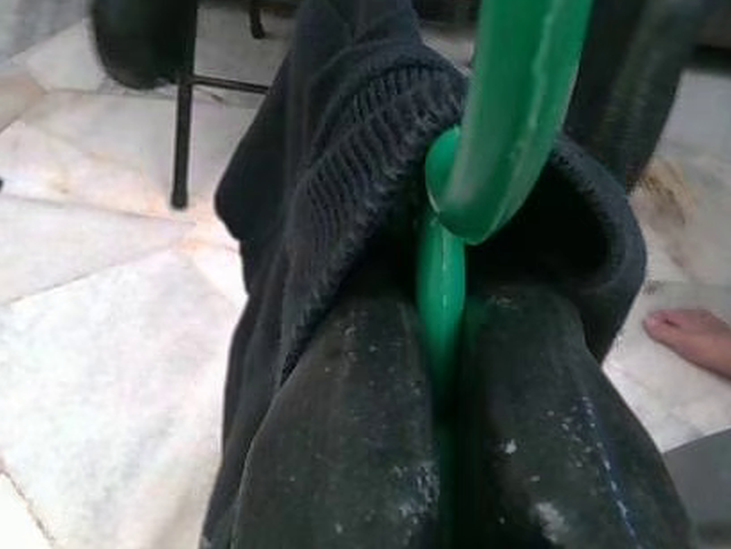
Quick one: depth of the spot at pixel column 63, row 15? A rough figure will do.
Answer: 47 in.
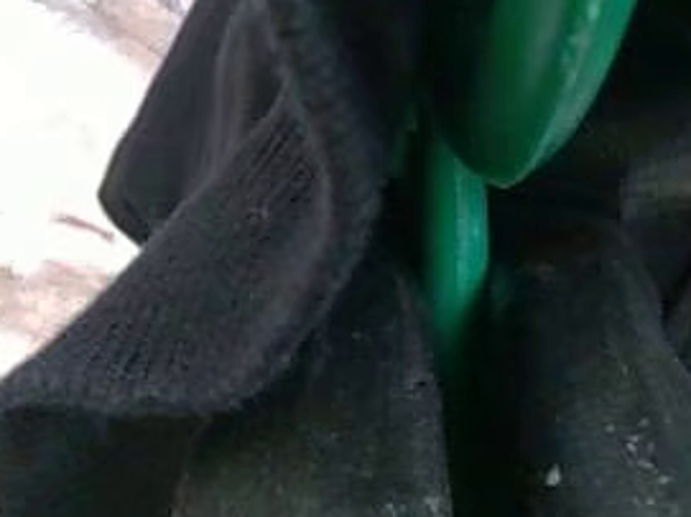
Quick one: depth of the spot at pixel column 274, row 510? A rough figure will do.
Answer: 2 in.
